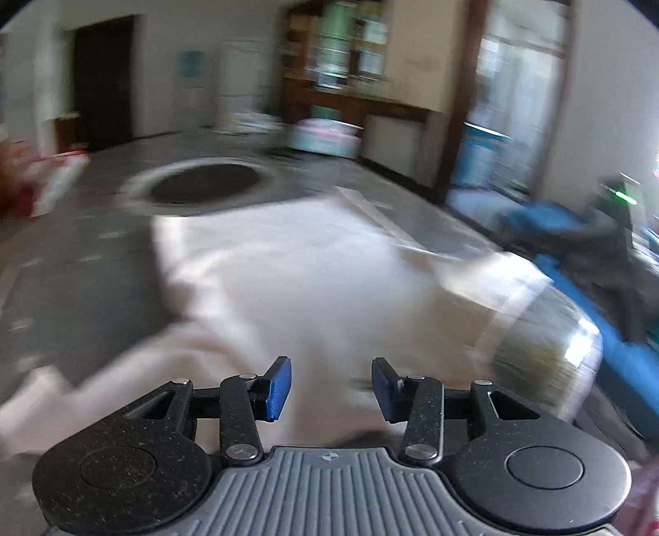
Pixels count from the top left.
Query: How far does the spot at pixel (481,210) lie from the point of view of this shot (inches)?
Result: 97.1
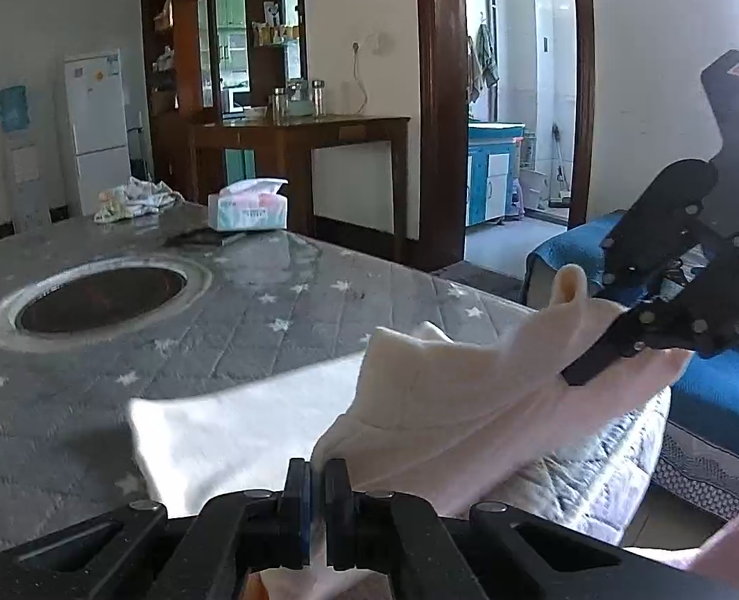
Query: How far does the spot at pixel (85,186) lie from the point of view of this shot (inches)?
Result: 143.0
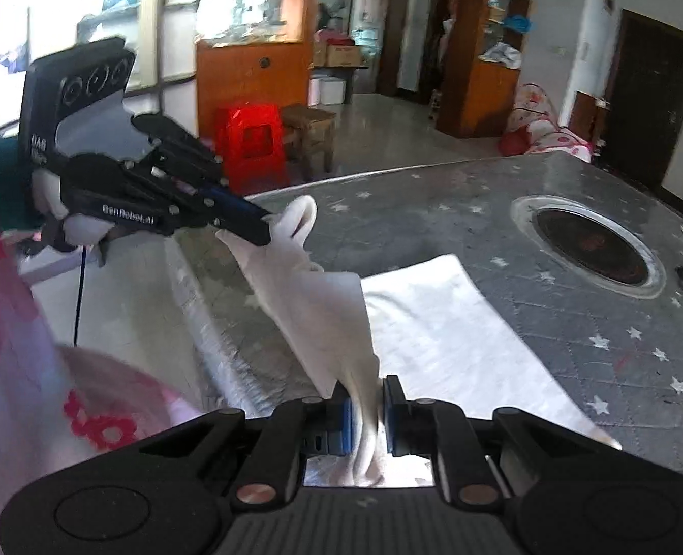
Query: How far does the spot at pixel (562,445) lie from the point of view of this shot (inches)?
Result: 2.4
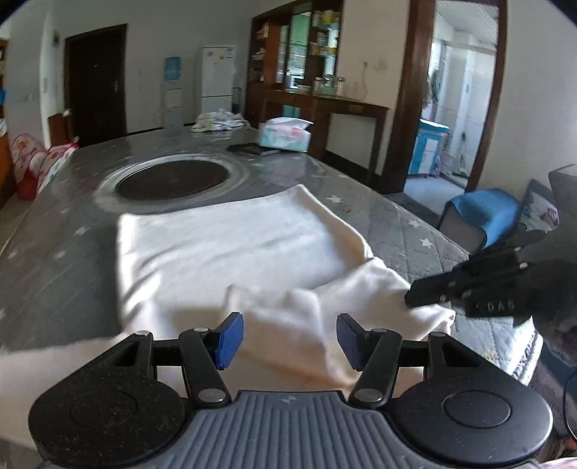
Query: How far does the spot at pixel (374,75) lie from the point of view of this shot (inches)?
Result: 74.0
